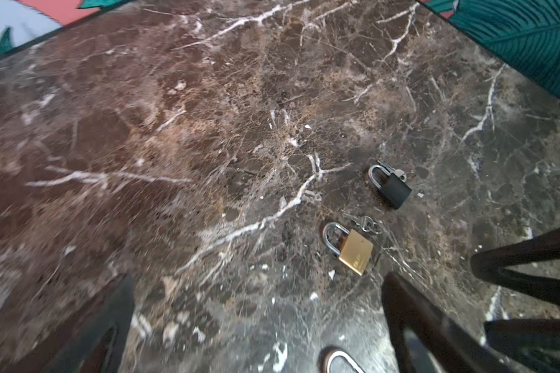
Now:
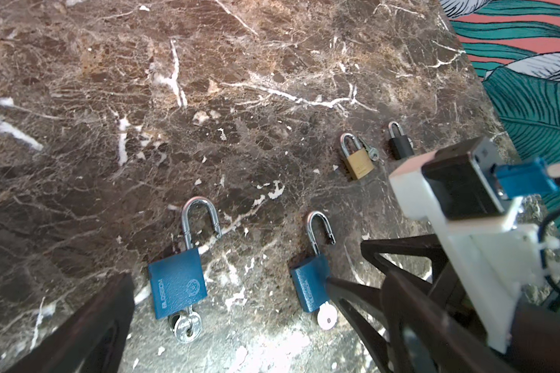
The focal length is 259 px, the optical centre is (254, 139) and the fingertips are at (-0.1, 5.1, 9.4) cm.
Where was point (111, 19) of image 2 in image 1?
[42, 291]
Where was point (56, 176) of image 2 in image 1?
out of view
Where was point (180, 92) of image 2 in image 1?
[139, 319]
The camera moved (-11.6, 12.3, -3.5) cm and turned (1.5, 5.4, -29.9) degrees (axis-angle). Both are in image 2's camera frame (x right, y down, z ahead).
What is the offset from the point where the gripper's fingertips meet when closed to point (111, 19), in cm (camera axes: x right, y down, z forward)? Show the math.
Same point in image 1: (42, 291)
Lens distortion: small
Without the rotation = (42, 291) rotated by (-1.5, -5.4, 29.9) degrees = (-61, 168)
Parallax in x = -61 − 111 = -172 px
Pixels from centre = -61 − 254 = -315 px
Depth = (focal length × move right − pixels from centre × move ahead) ÷ parallax = (259 × (-11.6) − (-315) × (-3.5)) ÷ (-172) = (-3004.4 − 1102.5) ÷ (-172) = -4106.9 ÷ (-172) = 23.9 cm
Right of the camera ≈ -13.3 cm
Down from the camera ≈ -10.3 cm
From the fingertips = (right, down, depth) − fingertips = (-13.3, -10.3, 23.9) − (-0.1, 5.1, 9.4) = (-13.2, -15.4, 14.5) cm
Would the fingertips close on that exact spot? no
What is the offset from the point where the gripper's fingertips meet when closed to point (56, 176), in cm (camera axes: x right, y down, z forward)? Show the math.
Same point in image 1: out of view, so can't triangulate
Depth ≈ 18.9 cm
Right of the camera = (x − centre x) × depth ÷ focal length = (56 − 254) × 18.9 ÷ 259 = -14.4 cm
Down from the camera = (y − centre y) × depth ÷ focal length = (176 − 139) × 18.9 ÷ 259 = 2.7 cm
From the fingertips = (right, down, depth) − fingertips = (-14.4, 2.7, 18.9) − (-0.1, 5.1, 9.4) = (-14.3, -2.4, 9.5) cm
Would the fingertips close on that exact spot? no
